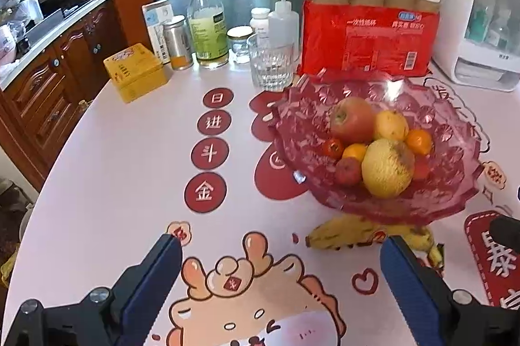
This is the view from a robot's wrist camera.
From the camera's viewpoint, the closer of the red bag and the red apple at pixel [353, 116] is the red apple.
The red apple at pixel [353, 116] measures 59 mm across.
